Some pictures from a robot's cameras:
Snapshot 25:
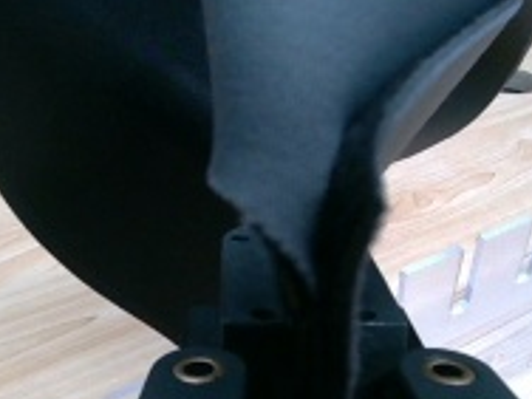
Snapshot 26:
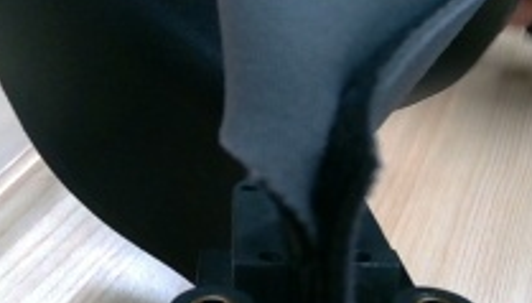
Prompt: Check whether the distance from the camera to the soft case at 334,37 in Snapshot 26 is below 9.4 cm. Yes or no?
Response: Yes.

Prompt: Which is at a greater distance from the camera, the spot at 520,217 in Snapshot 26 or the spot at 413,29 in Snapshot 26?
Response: The spot at 520,217 in Snapshot 26 is further.

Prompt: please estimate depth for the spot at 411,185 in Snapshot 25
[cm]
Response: I'd say 38.6 cm.

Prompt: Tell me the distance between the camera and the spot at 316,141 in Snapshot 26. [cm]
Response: Estimated at 7.1 cm.

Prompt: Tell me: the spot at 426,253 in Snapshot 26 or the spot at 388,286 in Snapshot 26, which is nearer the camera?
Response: It's the spot at 388,286 in Snapshot 26.

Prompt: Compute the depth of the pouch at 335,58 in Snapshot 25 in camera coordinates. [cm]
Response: I'd say 6.9 cm.

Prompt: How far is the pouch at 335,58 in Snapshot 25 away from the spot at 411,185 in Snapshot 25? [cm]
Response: Around 32.8 cm.

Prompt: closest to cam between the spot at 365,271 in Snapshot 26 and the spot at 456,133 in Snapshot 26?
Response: The spot at 365,271 in Snapshot 26, it seems.

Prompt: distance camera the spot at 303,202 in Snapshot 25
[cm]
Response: Depth: 7.1 cm.

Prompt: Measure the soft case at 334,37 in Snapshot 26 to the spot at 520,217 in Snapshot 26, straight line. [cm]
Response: Best guess: 22.9 cm.

